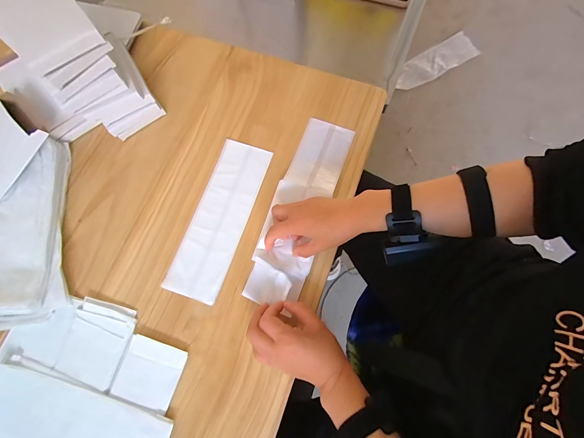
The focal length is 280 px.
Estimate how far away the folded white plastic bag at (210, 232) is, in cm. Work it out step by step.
Edges: (253, 147), (186, 297)
Physical size ≈ 25.2 cm
Size in the image = √((253 − 186)² + (297 − 147)²) = 164 px
Distance from the camera = focal length × physical size / size in the image = 280 × 25.2 / 164 = 43.0 cm
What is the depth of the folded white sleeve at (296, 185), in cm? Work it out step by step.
Edges: (328, 123), (267, 302)
Physical size ≈ 28.5 cm
Size in the image = √((328 − 267)² + (302 − 123)²) = 189 px
Distance from the camera = focal length × physical size / size in the image = 280 × 28.5 / 189 = 42.2 cm
